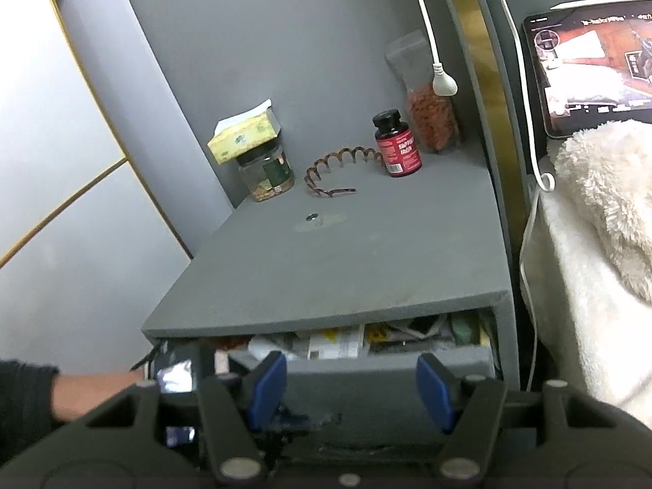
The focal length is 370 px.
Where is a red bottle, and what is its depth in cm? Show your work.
Pixel: (397, 144)
Opposite edges: (379, 149), (413, 136)
Apparent size = √((413 − 379)² + (149 − 136)²) = 36 px
Physical size ≈ 5.2 cm
Distance from the camera = focal length × physical size / apparent size = 370 × 5.2 / 36 = 53.4 cm
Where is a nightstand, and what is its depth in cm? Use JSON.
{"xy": [343, 265], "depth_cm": 42.5}
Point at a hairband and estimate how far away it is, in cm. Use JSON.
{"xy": [343, 174], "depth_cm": 63.2}
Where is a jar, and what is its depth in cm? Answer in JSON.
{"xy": [265, 174], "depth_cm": 66.4}
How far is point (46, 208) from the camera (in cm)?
43.4
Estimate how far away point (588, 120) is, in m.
0.331
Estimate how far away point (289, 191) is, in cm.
67.6
